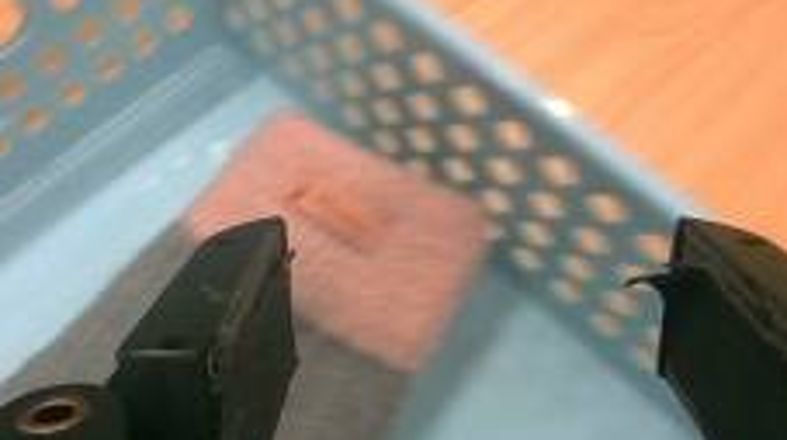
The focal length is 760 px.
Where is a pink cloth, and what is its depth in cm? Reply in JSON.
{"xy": [386, 230], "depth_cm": 21.3}
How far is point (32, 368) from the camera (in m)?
0.226
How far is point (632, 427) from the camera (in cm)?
22.9
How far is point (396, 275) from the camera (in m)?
0.210
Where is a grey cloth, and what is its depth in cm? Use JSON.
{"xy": [351, 386], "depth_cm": 20.8}
